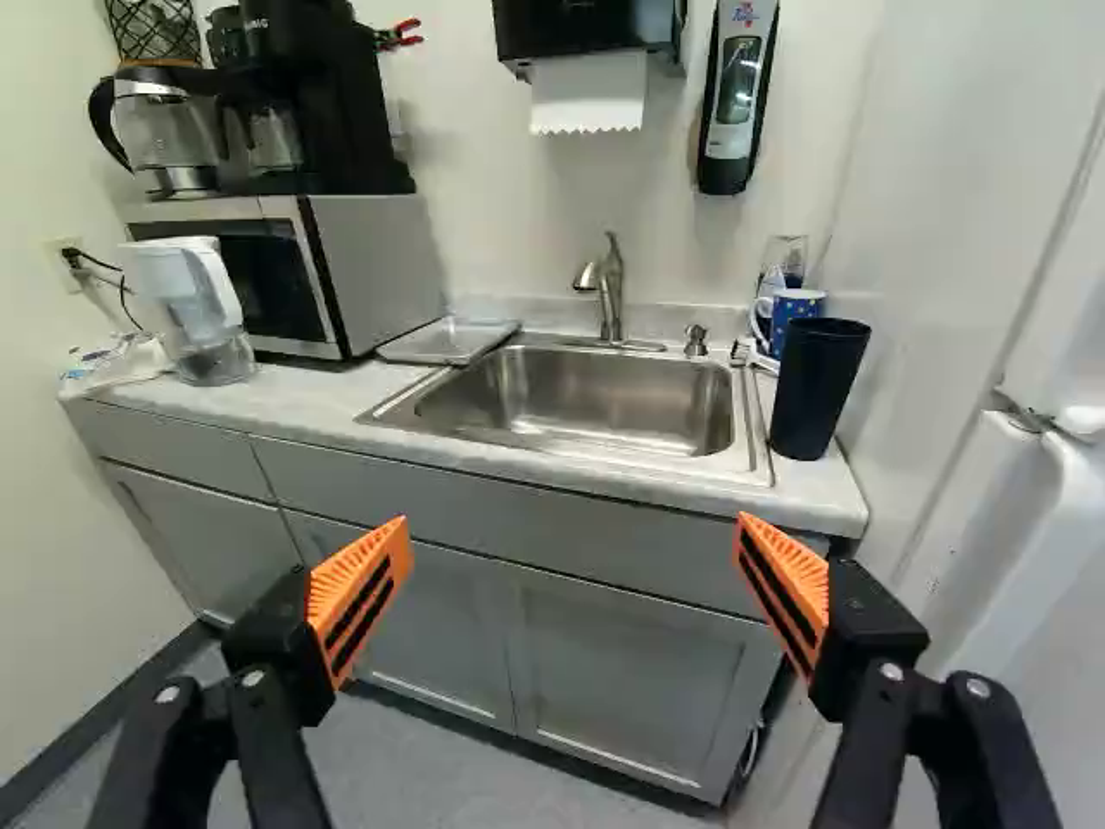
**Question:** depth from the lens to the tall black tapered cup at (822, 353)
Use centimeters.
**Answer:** 45.8 cm

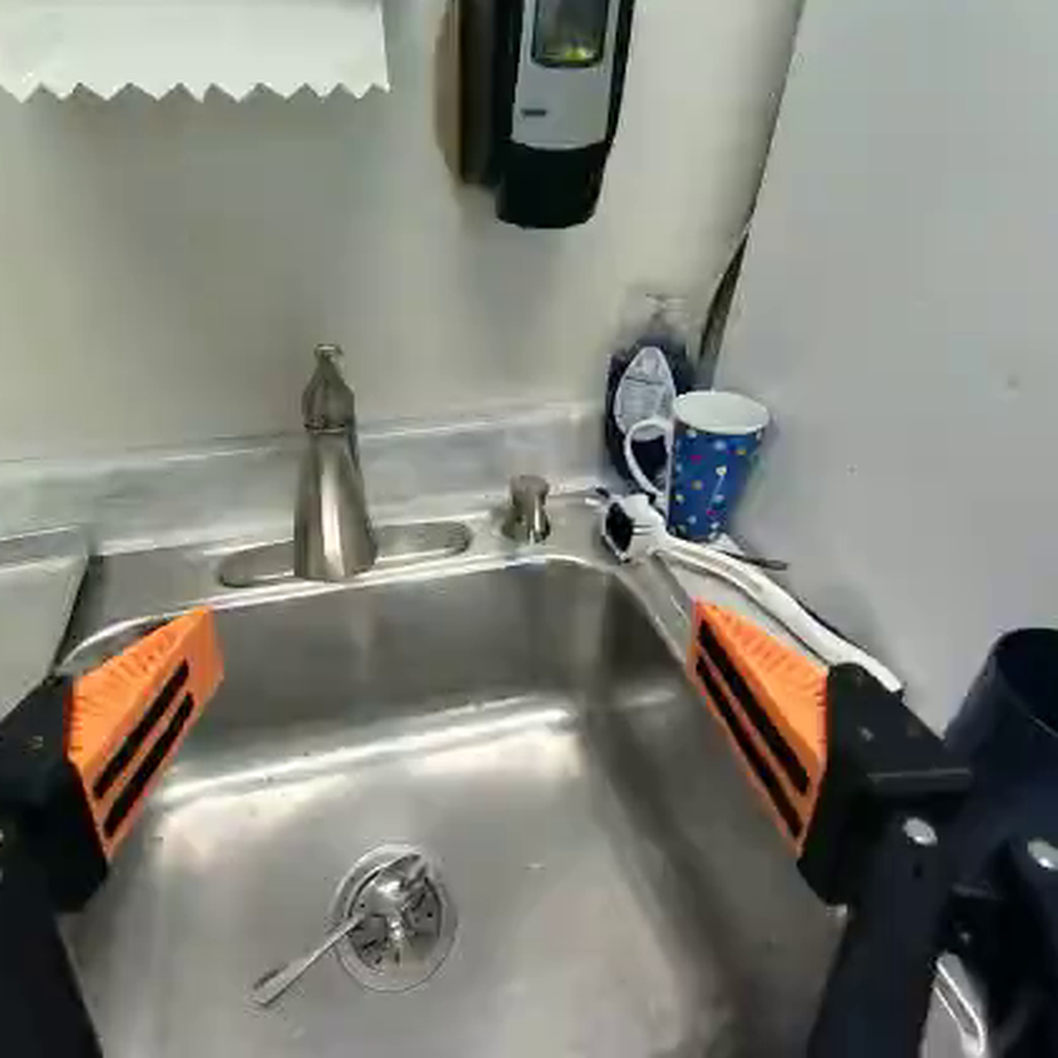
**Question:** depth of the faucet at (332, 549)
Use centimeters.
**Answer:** 59.1 cm

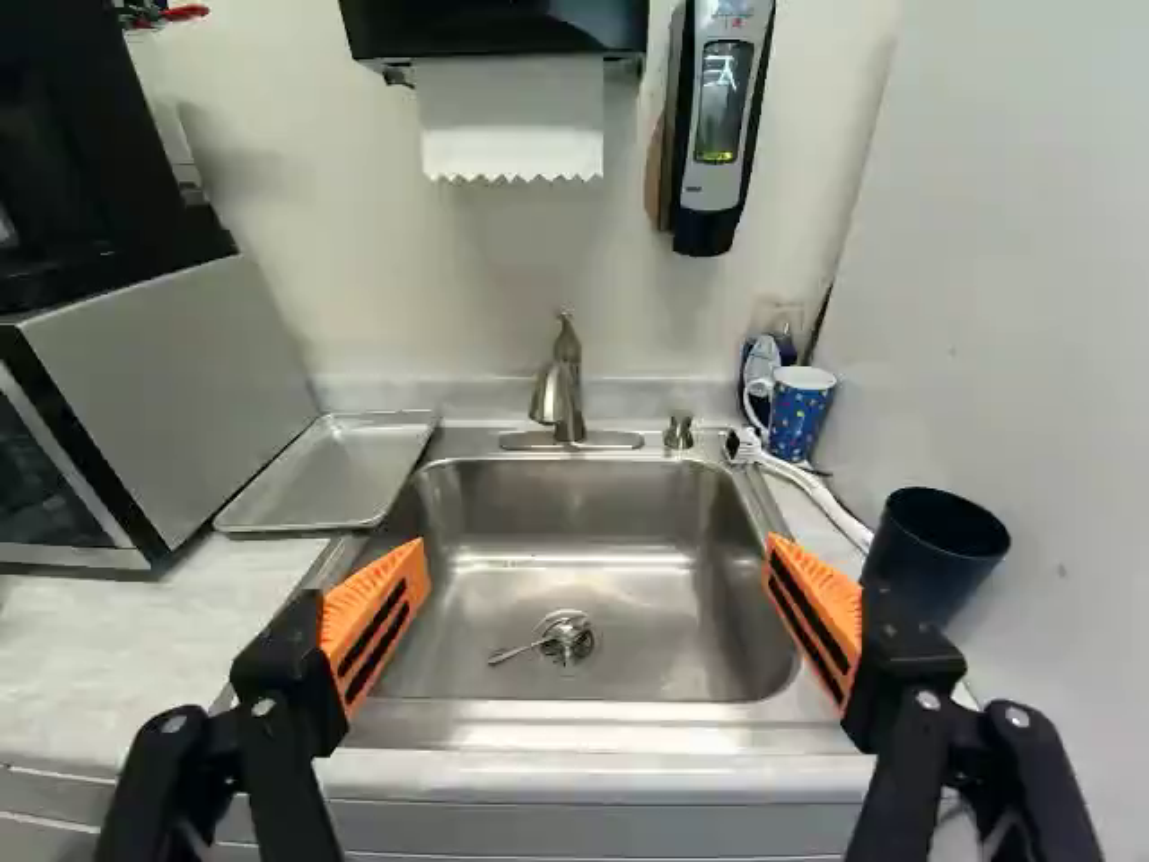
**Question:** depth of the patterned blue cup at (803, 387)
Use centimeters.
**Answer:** 62.6 cm

